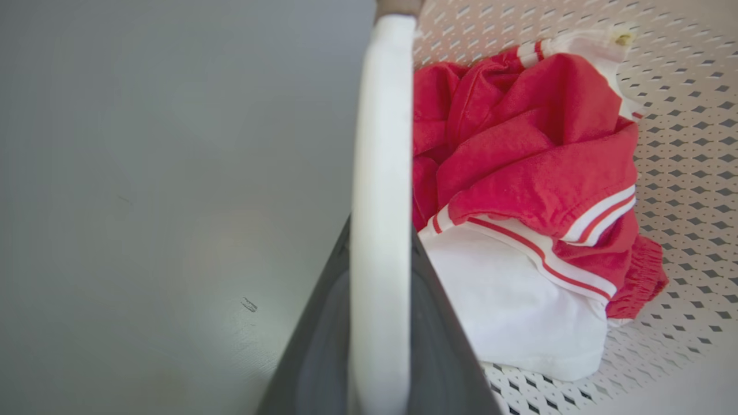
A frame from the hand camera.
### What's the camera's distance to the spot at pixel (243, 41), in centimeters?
~19.1 centimeters

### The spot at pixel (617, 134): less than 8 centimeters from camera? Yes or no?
No

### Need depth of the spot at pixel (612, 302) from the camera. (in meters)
~0.185 meters

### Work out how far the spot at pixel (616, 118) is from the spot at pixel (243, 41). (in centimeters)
~24.4 centimeters

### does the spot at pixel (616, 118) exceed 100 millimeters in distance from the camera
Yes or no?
Yes

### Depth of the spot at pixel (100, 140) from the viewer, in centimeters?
~17.7 centimeters

